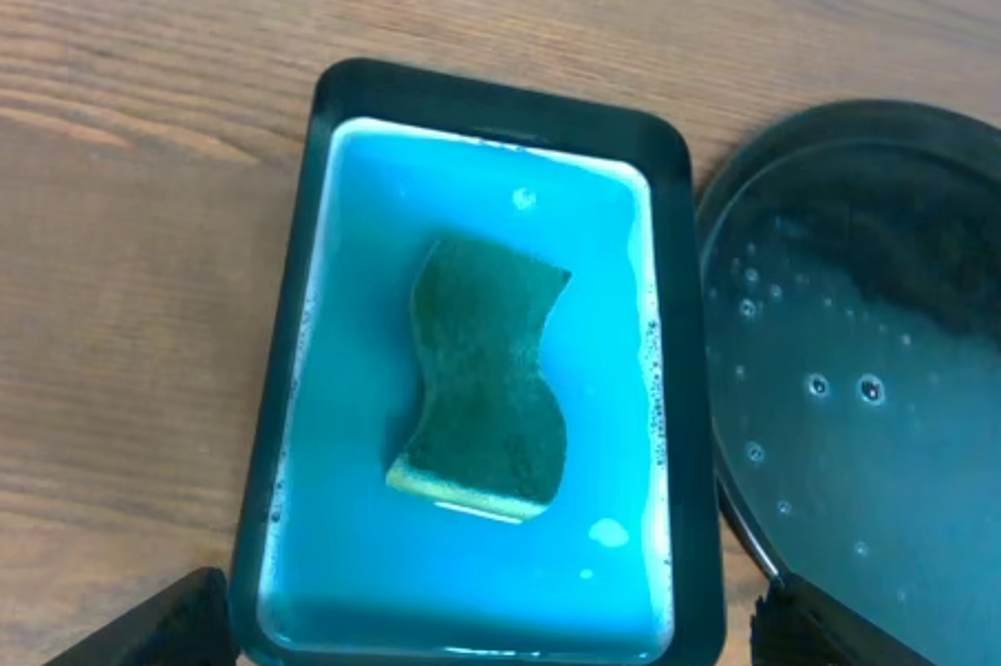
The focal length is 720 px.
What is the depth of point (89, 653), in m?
0.068
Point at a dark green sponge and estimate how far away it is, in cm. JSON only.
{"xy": [479, 462], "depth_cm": 28.5}
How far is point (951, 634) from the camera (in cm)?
33.5
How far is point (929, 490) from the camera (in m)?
0.363
